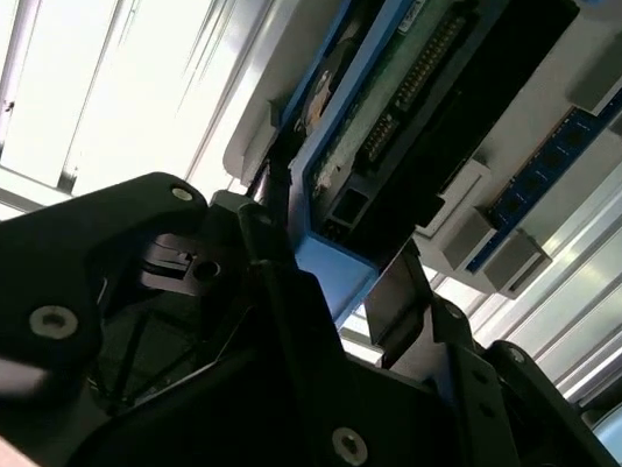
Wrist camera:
[request] Give me the depth of the point at (101, 103). Roughly is fine.
[reply] 24 centimetres
[request] Work out whether the point at (394, 197) or the point at (175, 77) is the more distant one.
[reply] the point at (175, 77)
[request] what depth is the point at (393, 32) at
Roughly is fine.
[reply] 12 centimetres
[request] Tell me the distance from the viewpoint to the point at (62, 363). Roughly is fine.
[reply] 6 centimetres
[request] How far is it from the point at (175, 77) over to the point at (393, 32)? Roughly is fine.
[reply] 16 centimetres
[request] What's the camera depth reading for the point at (97, 92)? Roughly is fine.
[reply] 24 centimetres
[request] What is the distance between the camera and the point at (115, 154)? Roughly is fine.
[reply] 26 centimetres
